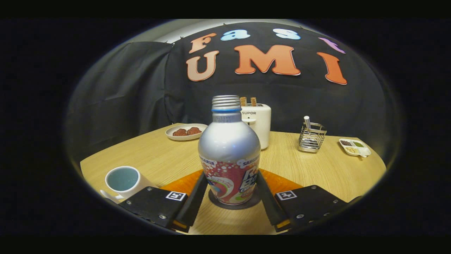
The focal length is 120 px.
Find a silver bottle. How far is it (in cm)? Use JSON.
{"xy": [229, 152], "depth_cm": 9.7}
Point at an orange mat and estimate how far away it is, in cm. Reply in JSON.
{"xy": [178, 186], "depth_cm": 9.7}
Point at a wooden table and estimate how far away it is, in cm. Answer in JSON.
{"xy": [158, 155], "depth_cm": 35.4}
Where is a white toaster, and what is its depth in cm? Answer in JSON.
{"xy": [259, 123], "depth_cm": 32.6}
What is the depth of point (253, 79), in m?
0.578
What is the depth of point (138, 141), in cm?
49.2
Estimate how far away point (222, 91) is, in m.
0.682
